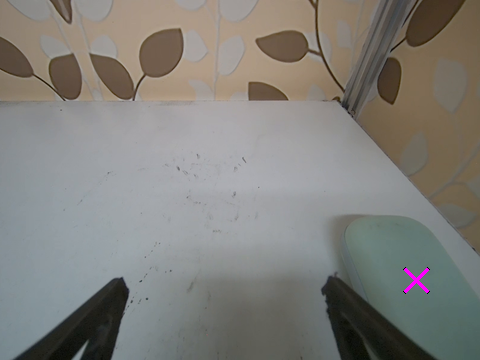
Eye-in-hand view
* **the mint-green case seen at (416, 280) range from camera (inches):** 5.7
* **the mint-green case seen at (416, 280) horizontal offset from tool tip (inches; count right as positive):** 5.4
